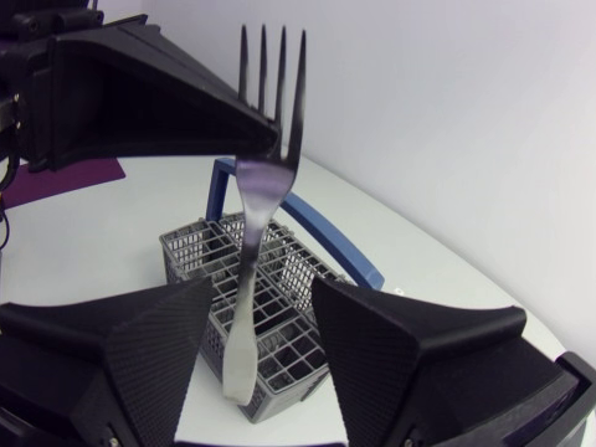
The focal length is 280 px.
closer: the surface at (x=356, y=75) or the surface at (x=78, y=239): The surface at (x=78, y=239)
the surface at (x=72, y=144) distance to camera: 7.7 centimeters
line length the surface at (x=44, y=312) to the surface at (x=425, y=126): 74.4 centimeters
the surface at (x=375, y=55) z distance from camera: 64.4 centimeters
the surface at (x=44, y=312) compared to the surface at (x=425, y=126), nearer: The surface at (x=44, y=312)
the surface at (x=39, y=90) range from camera: 5.3 centimeters
